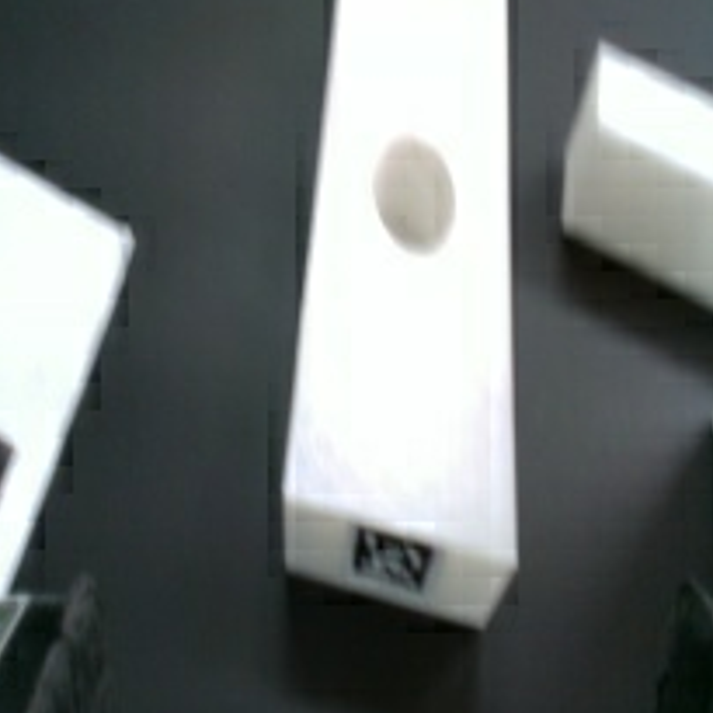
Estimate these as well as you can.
How far does the camera sit from the surface at (26, 193) in mm? Tell me briefly. -> Estimated at 190 millimetres.
How long would a straight line from the surface at (707, 39) to the surface at (335, 175) be in mm? Tell me briefly. -> My estimate is 188 millimetres.
Is it the surface at (610, 679) or the surface at (147, 130) that's farther from the camera? Tell me briefly. -> I'd go with the surface at (147, 130).
What is the distance between the camera and the surface at (370, 599) in mm? Tell me briefly. -> The surface at (370, 599) sits about 160 millimetres away.
Say the depth of the surface at (707, 39). (Unit: mm) Tell me briefly. -> Estimated at 245 millimetres.
